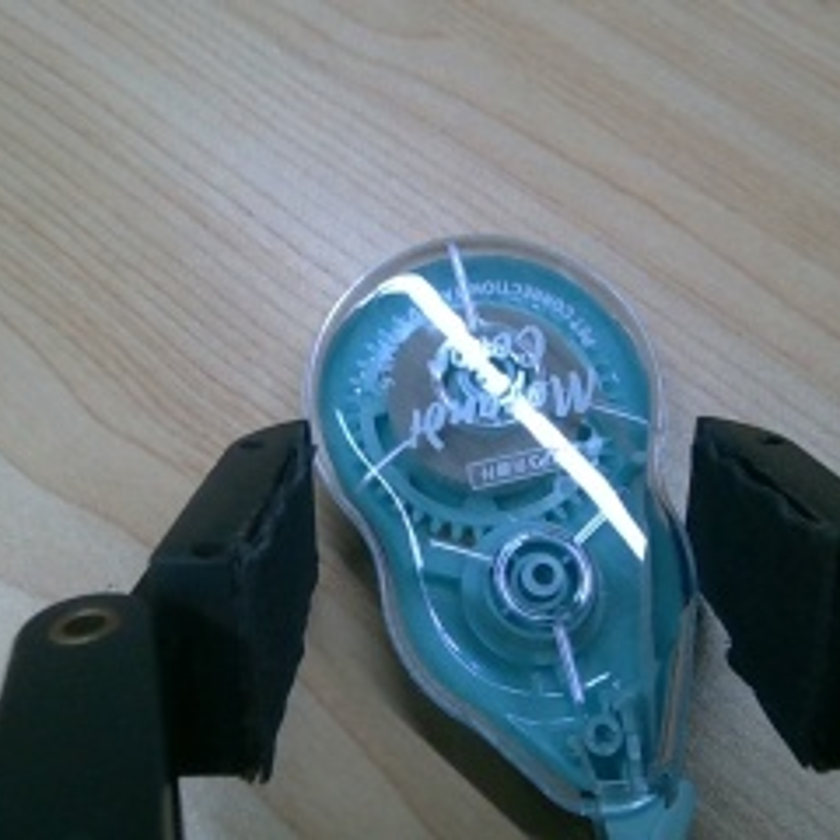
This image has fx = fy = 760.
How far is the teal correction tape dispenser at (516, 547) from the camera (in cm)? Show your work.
Real size ≈ 3.9 cm
Edges: (380, 573), (676, 518)
Size in pixels = √((676 - 380)² + (573 - 518)²) = 301 px
Distance from the camera = focal length · real size / size in pixels = 760 · 3.9 / 301 = 9.8 cm
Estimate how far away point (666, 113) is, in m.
0.146
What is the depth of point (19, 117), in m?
0.145
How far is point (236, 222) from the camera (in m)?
0.135
